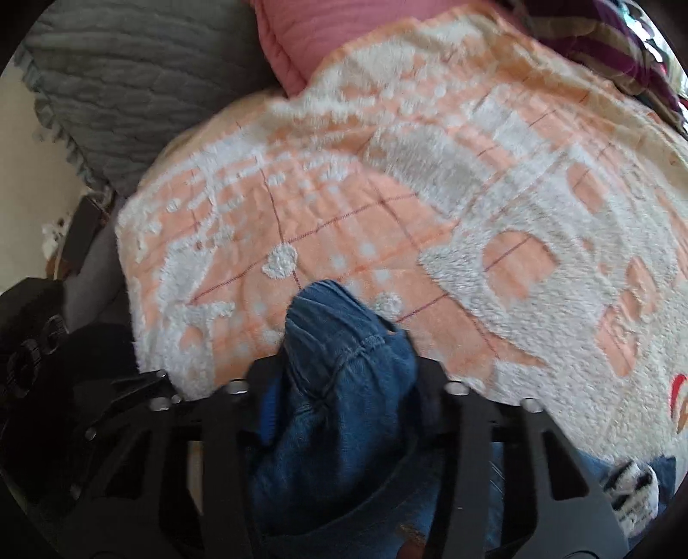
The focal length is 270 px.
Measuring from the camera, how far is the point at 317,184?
0.202 meters

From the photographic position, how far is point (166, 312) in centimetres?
17.1

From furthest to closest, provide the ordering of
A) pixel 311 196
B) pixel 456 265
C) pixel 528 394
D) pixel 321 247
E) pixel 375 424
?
pixel 311 196 → pixel 321 247 → pixel 456 265 → pixel 528 394 → pixel 375 424

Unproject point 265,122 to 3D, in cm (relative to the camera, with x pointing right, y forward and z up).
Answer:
(-9.1, 26.4, 17.8)

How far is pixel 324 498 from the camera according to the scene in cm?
6.6

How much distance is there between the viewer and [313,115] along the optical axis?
24.1cm

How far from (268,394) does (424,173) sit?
183mm

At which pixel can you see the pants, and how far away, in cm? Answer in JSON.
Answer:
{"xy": [339, 344], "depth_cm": 8.8}

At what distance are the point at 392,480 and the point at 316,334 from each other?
0.193ft

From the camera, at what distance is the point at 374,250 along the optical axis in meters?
0.165

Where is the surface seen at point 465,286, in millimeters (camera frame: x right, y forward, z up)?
(71, 142, -7)

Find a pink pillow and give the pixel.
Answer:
(344, 30)

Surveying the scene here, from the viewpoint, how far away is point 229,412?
0.065 meters

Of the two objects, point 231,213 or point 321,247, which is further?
point 231,213

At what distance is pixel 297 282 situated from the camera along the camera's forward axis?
6.36 inches

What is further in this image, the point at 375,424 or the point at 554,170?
the point at 554,170

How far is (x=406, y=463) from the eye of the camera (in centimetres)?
6.8

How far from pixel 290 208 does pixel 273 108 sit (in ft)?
0.538

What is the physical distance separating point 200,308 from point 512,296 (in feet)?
0.670
